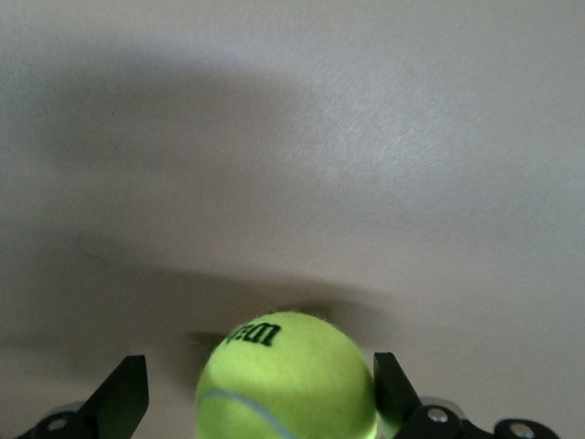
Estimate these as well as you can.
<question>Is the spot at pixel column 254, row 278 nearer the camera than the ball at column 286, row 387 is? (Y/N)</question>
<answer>N</answer>
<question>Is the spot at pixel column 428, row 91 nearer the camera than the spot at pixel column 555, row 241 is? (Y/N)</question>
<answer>Y</answer>
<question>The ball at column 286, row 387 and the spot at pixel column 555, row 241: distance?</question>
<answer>5.5 inches</answer>
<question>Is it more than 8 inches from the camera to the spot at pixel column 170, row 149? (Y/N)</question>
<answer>N</answer>
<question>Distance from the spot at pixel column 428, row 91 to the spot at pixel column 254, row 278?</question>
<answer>4.1 inches</answer>
